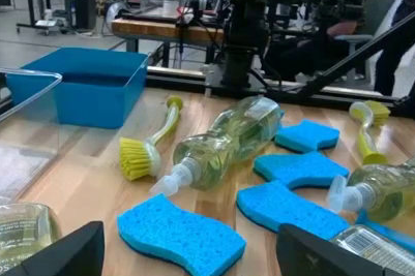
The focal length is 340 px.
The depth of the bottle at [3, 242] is twenty-one centimetres.
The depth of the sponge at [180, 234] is thirty centimetres.
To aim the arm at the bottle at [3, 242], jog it eleven centimetres to the left and five centimetres down.
